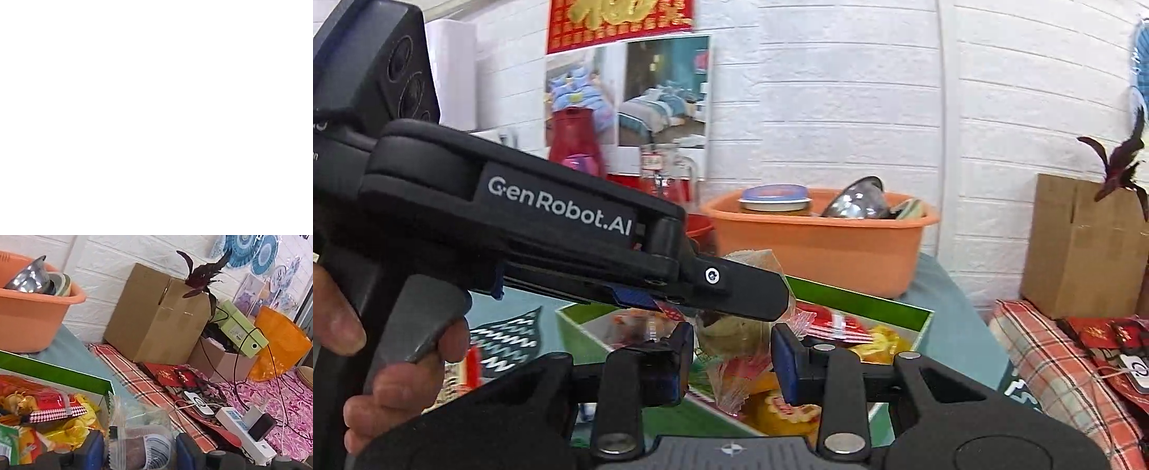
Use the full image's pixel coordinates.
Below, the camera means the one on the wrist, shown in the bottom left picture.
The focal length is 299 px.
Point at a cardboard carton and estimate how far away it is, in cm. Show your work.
Location: (157, 319)
Edges: (139, 362), (178, 278)
Apparent size = √((178 - 139)² + (362 - 278)²) = 93 px
Physical size ≈ 25.1 cm
Distance = focal length · physical size / apparent size = 299 · 25.1 / 93 = 80.7 cm
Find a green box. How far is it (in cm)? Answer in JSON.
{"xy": [5, 359], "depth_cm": 32.4}
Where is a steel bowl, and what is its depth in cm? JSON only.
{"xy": [30, 279], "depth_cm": 39.8}
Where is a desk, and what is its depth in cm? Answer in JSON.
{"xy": [77, 351], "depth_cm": 56.0}
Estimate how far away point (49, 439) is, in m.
0.25
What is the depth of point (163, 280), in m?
0.74
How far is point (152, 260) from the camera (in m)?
0.84
